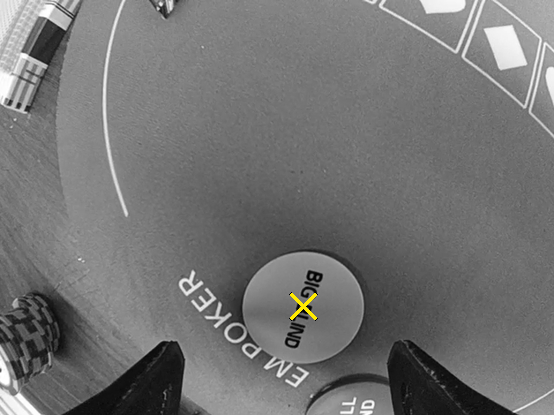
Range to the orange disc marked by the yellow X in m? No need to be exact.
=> 0.11 m.
